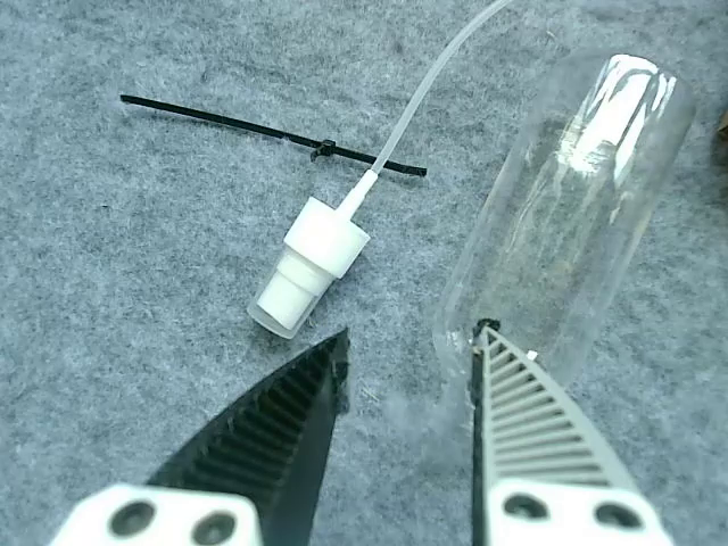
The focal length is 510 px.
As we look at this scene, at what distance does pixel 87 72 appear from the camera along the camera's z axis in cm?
19.1

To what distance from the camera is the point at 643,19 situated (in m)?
0.173

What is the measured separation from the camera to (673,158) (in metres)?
0.166

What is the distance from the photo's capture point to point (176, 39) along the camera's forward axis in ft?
0.622

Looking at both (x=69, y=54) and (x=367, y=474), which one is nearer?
(x=367, y=474)

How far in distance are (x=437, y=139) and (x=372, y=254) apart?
0.045 meters

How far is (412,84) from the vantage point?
178mm

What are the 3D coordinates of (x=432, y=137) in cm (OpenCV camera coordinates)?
(2.4, -4.6, 17.5)

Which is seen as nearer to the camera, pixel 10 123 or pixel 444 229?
pixel 444 229

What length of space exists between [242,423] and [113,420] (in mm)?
102

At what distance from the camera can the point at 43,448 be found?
0.174m

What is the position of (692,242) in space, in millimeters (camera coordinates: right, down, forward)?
(103, -9, 162)

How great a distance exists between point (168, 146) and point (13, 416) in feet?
0.353

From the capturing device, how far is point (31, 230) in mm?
185

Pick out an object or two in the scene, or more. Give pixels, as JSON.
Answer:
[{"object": "black cable tie", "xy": [273, 133]}]

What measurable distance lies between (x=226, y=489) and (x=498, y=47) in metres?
0.162

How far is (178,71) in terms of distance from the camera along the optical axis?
0.188 metres
